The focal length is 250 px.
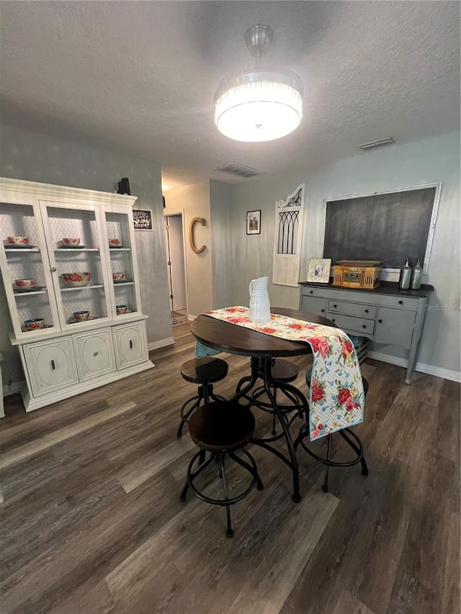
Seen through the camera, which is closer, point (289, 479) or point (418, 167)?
point (289, 479)

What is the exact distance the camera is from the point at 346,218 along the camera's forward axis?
3117mm

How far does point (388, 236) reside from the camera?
2848 millimetres

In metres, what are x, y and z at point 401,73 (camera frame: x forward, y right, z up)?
(1.51, 1.04, 1.42)

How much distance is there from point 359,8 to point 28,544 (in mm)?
2945

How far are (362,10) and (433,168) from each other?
1980 mm

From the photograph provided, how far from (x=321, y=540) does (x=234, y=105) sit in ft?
6.91

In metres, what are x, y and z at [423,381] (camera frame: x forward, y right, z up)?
(2.61, 2.03, -0.79)

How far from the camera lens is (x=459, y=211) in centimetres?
241

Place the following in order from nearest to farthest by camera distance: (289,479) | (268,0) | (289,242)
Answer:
(268,0) → (289,479) → (289,242)

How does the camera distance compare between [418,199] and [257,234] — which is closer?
[418,199]

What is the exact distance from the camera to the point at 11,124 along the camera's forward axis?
2.11m

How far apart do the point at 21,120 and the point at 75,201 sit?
2.18 feet

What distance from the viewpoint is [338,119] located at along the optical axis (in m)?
2.06

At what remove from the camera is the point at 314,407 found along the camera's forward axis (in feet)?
4.34

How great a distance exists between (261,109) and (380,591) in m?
2.17

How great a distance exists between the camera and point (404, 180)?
8.73ft

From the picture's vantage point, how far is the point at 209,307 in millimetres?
4398

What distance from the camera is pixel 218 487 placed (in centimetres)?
149

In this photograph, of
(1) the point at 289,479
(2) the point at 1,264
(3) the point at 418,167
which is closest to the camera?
(1) the point at 289,479

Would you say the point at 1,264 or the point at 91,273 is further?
the point at 91,273

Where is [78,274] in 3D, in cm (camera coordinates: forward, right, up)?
(248, -152, 32)

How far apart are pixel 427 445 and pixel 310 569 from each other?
1.27 m
